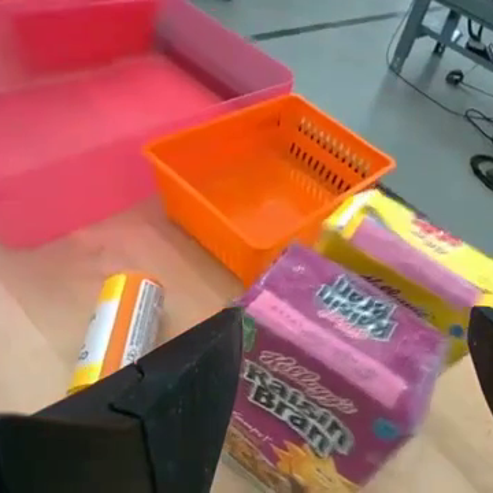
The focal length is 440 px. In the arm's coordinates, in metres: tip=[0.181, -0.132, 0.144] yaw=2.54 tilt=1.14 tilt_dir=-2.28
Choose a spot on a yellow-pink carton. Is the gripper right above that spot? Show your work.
Yellow-pink carton: at (419, 260)
Going straight down, the gripper lands at: (283, 458)
Offset right in the picture ~ 0.039 m
Offset up in the picture ~ 0.055 m
Picture right, in the arm's axes = (cos(yaw), sin(yaw)) = (cos(2.54), sin(2.54)) = (-0.824, 0.566)
Picture up, in the arm's axes = (-sin(yaw), cos(yaw)) = (-0.566, -0.824)
Move = offset right * picture right + offset up * picture up = 0.039 * (-0.824, 0.566) + 0.055 * (-0.566, -0.824) = (-0.063, -0.023) m
Target = tip + move = (0.181, -0.132) + (-0.063, -0.023) = (0.118, -0.155) m
Length of the move = sqrt((-0.063)**2 + (-0.023)**2) = 0.067 m
Lined up (within 0.02 m)? 0.067 >= 0.02, so no
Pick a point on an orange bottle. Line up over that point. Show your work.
Orange bottle: at (115, 329)
Going straight down, the gripper lands at: (283, 458)
Offset right in the picture ~ -0.085 m
Offset up in the picture ~ 0.060 m
Picture right, in the arm's axes = (cos(yaw), sin(yaw)) = (cos(2.54), sin(2.54)) = (-0.824, 0.566)
Picture up, in the arm's axes = (-sin(yaw), cos(yaw)) = (-0.566, -0.824)
Move = offset right * picture right + offset up * picture up = -0.085 * (-0.824, 0.566) + 0.060 * (-0.566, -0.824) = (0.036, -0.098) m
Target = tip + move = (0.181, -0.132) + (0.036, -0.098) = (0.217, -0.230) m
Length of the move = sqrt(0.036**2 + (-0.098)**2) = 0.104 m
Lined up already (within 0.02 m)? 0.104 >= 0.02, so no
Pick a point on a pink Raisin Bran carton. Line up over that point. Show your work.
Pink Raisin Bran carton: at (330, 348)
Going straight down, the gripper lands at: (283, 458)
Offset right in the picture ~ 0.003 m
Offset up in the picture ~ 0.013 m
Picture right, in the arm's axes = (cos(yaw), sin(yaw)) = (cos(2.54), sin(2.54)) = (-0.824, 0.566)
Picture up, in the arm's axes = (-sin(yaw), cos(yaw)) = (-0.566, -0.824)
Move = offset right * picture right + offset up * picture up = 0.003 * (-0.824, 0.566) + 0.013 * (-0.566, -0.824) = (-0.010, -0.009) m
Target = tip + move = (0.181, -0.132) + (-0.010, -0.009) = (0.171, -0.141) m
Length of the move = sqrt((-0.010)**2 + (-0.009)**2) = 0.013 m
Lined up already (within 0.02 m)? 0.013 < 0.02, so yes
